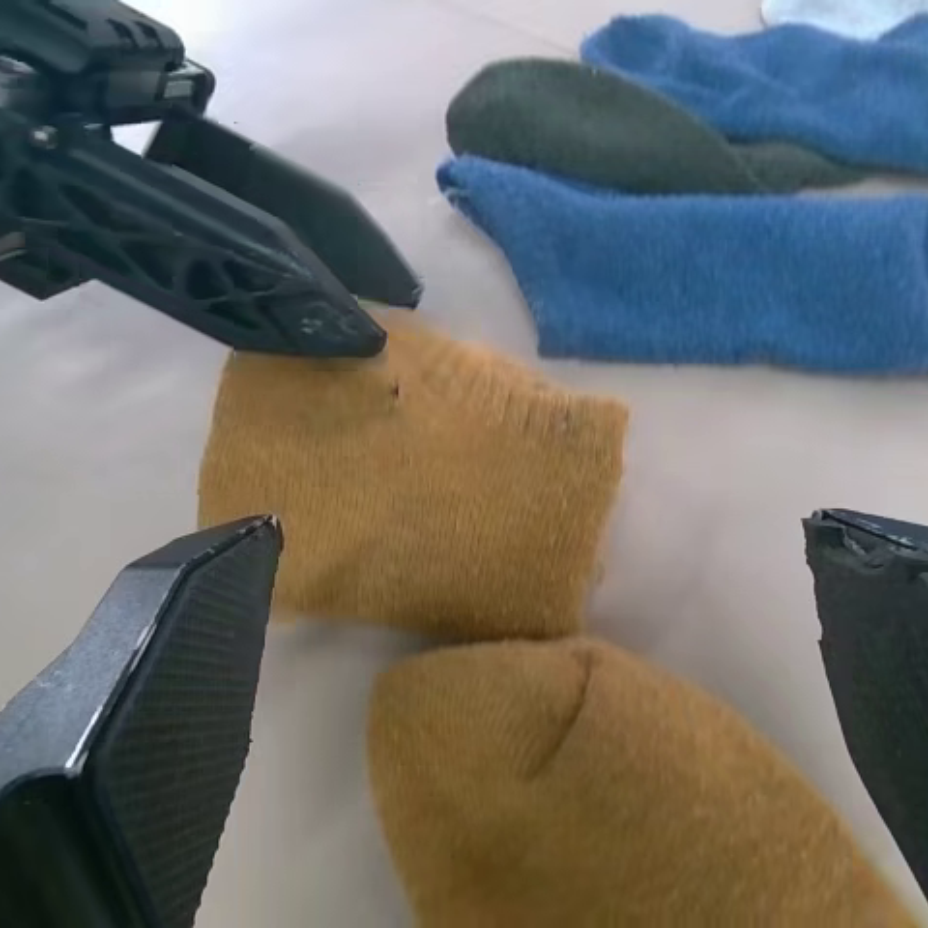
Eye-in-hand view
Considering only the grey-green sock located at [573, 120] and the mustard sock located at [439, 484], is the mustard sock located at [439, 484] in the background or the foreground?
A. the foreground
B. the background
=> A
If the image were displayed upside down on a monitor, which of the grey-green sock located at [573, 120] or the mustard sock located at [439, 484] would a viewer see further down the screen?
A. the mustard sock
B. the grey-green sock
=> B
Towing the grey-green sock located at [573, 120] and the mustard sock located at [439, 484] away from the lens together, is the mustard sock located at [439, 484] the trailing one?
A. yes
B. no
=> A
